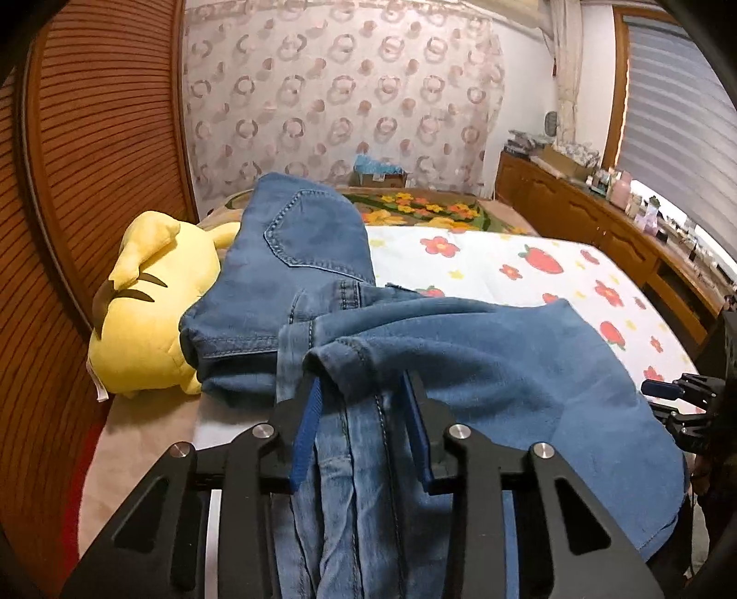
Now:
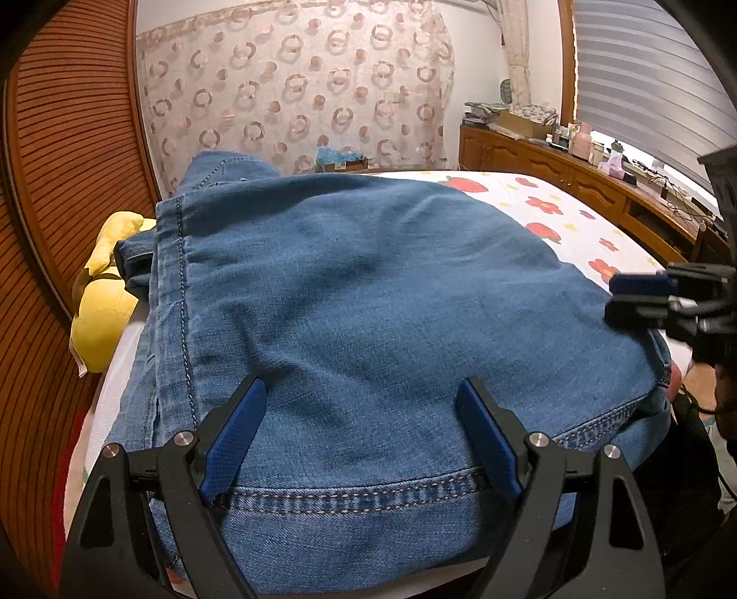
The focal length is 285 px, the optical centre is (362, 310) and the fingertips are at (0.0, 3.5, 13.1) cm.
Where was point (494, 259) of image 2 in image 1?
[596, 398]
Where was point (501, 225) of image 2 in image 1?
[606, 359]
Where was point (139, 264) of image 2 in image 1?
[221, 363]
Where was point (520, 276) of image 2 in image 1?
[612, 416]
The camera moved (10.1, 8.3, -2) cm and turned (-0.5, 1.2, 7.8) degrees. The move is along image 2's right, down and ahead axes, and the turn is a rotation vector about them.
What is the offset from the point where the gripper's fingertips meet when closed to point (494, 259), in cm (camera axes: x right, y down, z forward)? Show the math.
Match in image 1: (596, 398)
Lens distortion: too large to triangulate
Estimated depth ~ 17.9 cm
Right of the camera ~ 9.1 cm
Down from the camera ~ -3.5 cm
From the fingertips = (right, down, depth) - fingertips = (9.1, -3.5, 17.9) - (0.0, 3.5, 13.1) = (9.1, -7.0, 4.8) cm
Between the fingers? no
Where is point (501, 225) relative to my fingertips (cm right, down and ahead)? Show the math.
Match in image 1: (606, 359)
Lens distortion: too large to triangulate
Estimated depth ~ 20.4 cm
Right of the camera ~ 11.3 cm
Down from the camera ~ -6.9 cm
From the fingertips = (right, down, depth) - fingertips = (11.3, -6.9, 20.4) - (0.0, 3.5, 13.1) = (11.3, -10.4, 7.3) cm
Between the fingers? no
